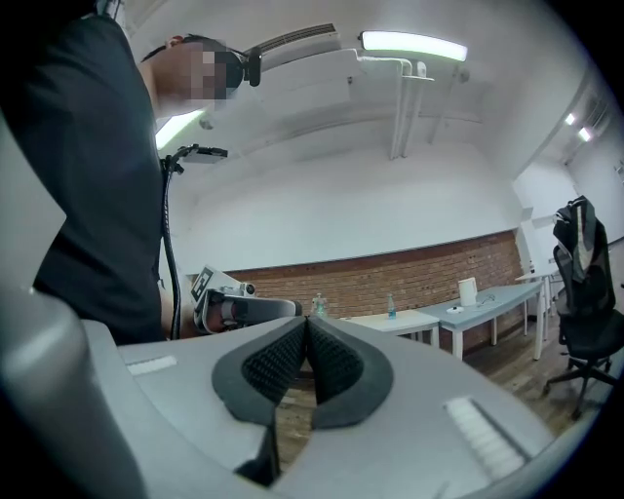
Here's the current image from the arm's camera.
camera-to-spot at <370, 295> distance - 5 feet.
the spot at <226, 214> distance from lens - 7 feet.
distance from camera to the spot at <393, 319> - 4 feet.
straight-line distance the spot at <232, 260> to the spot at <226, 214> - 3 feet.
